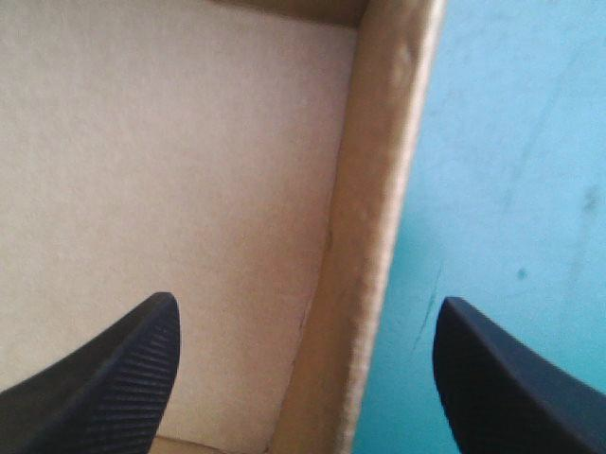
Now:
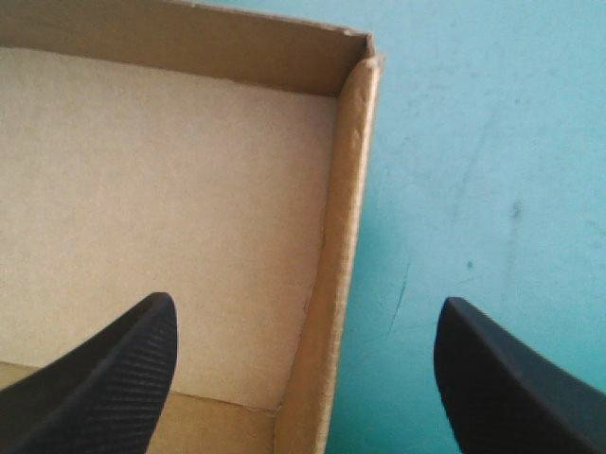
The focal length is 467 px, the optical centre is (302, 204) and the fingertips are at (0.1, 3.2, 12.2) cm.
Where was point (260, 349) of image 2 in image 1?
[242, 378]
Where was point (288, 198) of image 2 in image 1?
[283, 175]
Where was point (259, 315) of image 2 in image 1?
[242, 334]
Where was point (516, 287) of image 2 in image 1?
[580, 304]
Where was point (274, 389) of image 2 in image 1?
[259, 430]
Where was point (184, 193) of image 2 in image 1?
[142, 165]
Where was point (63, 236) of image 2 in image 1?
out of view
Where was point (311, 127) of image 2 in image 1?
[318, 71]
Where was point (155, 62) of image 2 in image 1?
out of view
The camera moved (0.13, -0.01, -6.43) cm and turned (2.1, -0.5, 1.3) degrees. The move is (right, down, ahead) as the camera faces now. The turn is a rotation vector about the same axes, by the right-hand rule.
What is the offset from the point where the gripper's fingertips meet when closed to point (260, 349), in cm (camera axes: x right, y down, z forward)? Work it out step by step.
Same point in image 1: (242, 378)
Lens distortion: small
Corrected for the turn = (242, 378) rotated by (-2.1, 0.5, -1.3) degrees = (250, 399)
Parallax in y = 399 - 349 = 50 px
Pixels from centre = 399 - 204 = 195 px
Depth = (focal length * move down - pixels from centre * move ahead) / parallax = (467 * (-0.01) - 195 * (-6.43)) / 50 = (-4.67 - (-1253.85)) / 50 = 1249.18 / 50 = 25.0 cm
Right of the camera = (x - centre x) * depth / focal length = (260 - 302) * 25.0 / 467 = -2.2 cm
Down from the camera = (y - centre y) * depth / focal length = (349 - 204) * 25.0 / 467 = 7.8 cm
From the fingertips = (right, down, depth) - fingertips = (-2.2, 7.8, 25.0) - (0.1, 3.2, 12.2) = (-2.3, 4.6, 12.8) cm
Between the fingers? no
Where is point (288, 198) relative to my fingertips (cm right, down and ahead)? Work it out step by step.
Same point in image 1: (283, 175)
Lens distortion: small
Corrected for the turn = (283, 175) rotated by (-2.1, 0.5, -1.3) degrees = (287, 193)
Parallax in y = 193 - 198 = -5 px, too small to triangulate
Estimated depth ~ 25.0 cm
Right of the camera = (x - centre x) * depth / focal length = (288 - 302) * 25.0 / 467 = -0.7 cm
Down from the camera = (y - centre y) * depth / focal length = (198 - 204) * 25.0 / 467 = -0.3 cm
From the fingertips = (right, down, depth) - fingertips = (-0.7, -0.3, 25.0) - (0.1, 3.2, 12.2) = (-0.8, -3.5, 12.8) cm
Between the fingers? no
